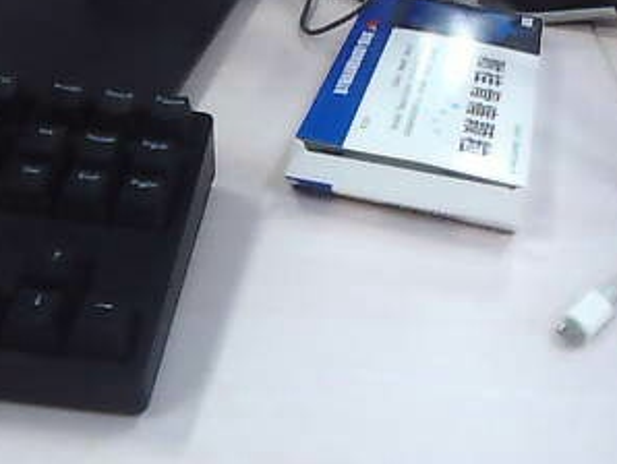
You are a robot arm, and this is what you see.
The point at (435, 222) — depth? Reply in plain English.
The point at (435, 222) has a depth from the camera of 387 mm.

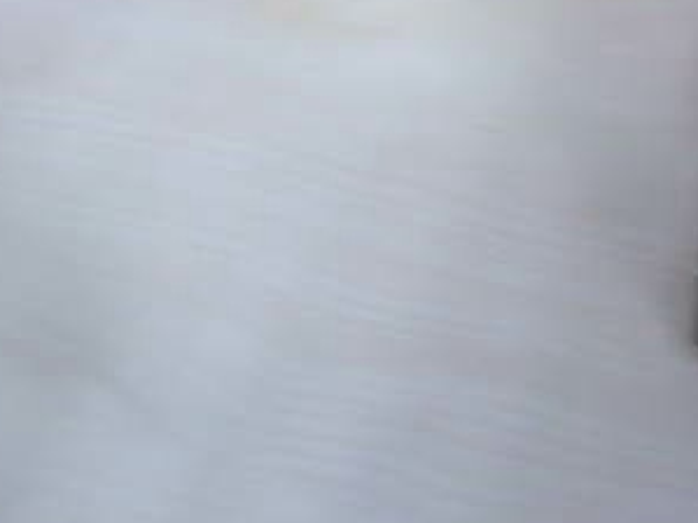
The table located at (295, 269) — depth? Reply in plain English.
The table located at (295, 269) has a depth from the camera of 267 mm.

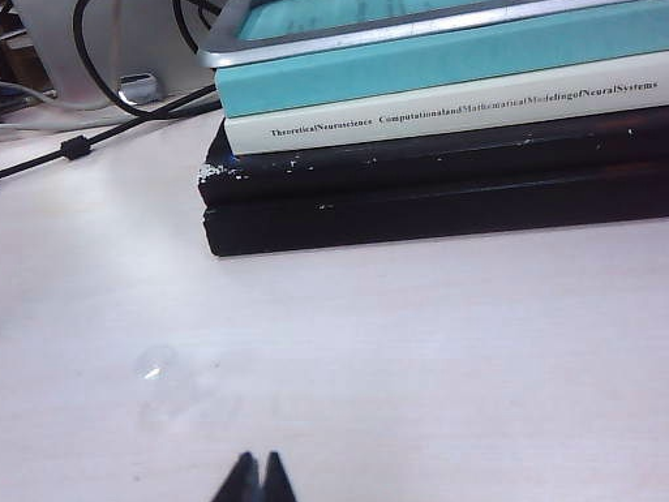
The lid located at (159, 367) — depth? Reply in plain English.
The lid located at (159, 367) has a depth from the camera of 294 mm.

